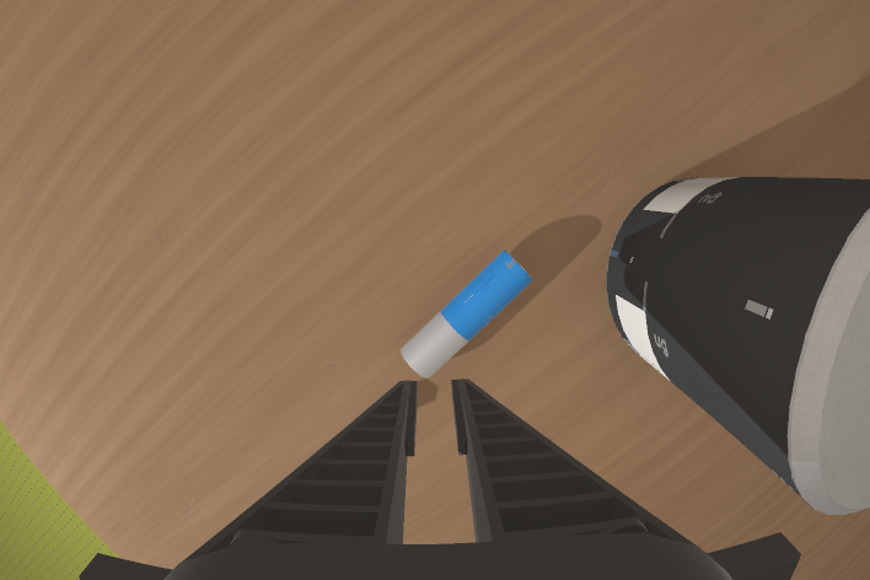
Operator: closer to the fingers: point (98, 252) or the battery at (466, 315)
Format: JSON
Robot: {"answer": "battery at (466, 315)"}
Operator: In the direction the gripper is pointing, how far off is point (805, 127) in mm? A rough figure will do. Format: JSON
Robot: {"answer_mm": 43}
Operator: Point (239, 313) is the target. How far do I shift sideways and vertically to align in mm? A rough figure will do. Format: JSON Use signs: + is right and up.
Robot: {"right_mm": -73, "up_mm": 9}
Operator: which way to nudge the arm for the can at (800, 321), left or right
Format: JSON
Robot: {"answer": "right"}
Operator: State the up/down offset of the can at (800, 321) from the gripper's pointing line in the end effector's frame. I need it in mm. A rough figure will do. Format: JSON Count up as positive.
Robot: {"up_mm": 33}
